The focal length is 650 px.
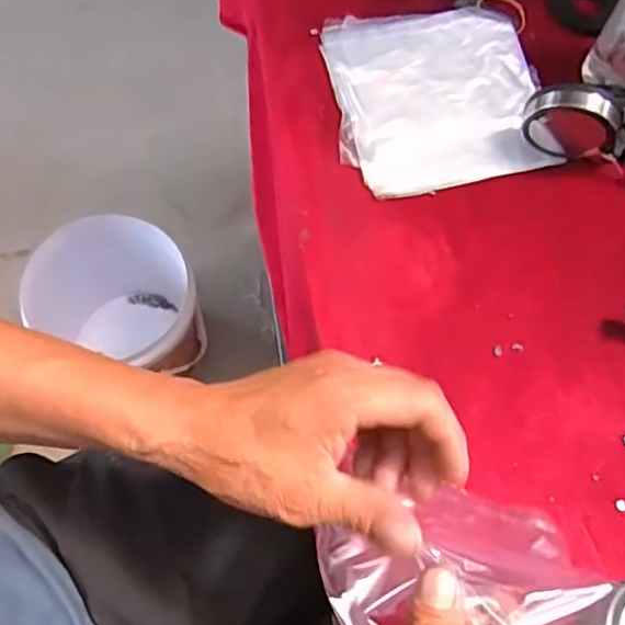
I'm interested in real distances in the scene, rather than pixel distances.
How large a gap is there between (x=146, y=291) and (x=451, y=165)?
878 millimetres

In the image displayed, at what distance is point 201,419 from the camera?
0.323 m

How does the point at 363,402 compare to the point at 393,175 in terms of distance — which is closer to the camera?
the point at 363,402

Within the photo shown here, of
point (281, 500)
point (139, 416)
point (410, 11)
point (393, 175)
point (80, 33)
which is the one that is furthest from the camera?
point (80, 33)

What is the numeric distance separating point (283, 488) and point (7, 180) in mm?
1449

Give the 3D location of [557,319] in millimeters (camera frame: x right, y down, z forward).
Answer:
(180, 6, 491)

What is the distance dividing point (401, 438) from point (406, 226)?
0.711ft

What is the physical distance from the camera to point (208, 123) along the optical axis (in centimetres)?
158.2

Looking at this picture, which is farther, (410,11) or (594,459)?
(410,11)

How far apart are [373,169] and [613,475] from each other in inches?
11.36

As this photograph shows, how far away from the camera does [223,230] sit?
56.20 inches

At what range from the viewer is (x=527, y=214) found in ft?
1.751

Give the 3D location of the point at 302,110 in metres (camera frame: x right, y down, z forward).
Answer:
(-0.010, -0.169, 0.558)

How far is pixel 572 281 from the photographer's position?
50.9cm

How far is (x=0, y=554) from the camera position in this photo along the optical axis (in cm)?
43.0

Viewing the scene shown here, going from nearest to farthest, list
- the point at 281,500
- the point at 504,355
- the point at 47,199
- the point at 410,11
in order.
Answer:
the point at 281,500 < the point at 504,355 < the point at 410,11 < the point at 47,199

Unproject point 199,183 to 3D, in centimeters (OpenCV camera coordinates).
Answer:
(-26.0, -29.0, 148.7)

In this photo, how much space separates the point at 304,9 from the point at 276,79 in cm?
8.4

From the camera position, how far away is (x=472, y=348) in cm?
47.6

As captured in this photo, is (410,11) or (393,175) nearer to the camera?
(393,175)

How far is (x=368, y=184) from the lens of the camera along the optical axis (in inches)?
20.91

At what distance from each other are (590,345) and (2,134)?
1.520 meters

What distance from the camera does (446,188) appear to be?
539 millimetres
